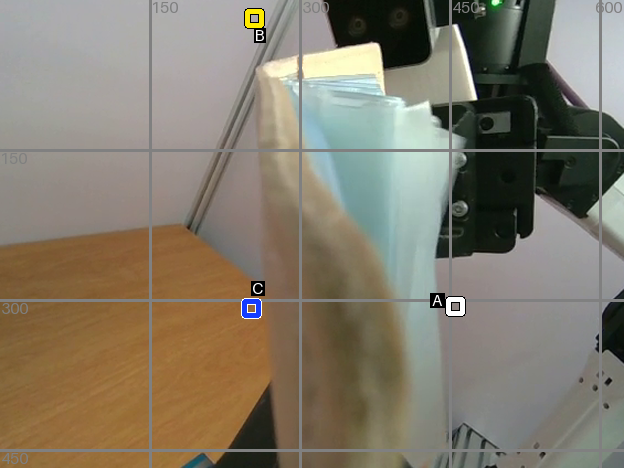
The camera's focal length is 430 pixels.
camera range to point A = 791 millimeters
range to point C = 831 millimeters
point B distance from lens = 830 millimeters
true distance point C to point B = 558 millimeters
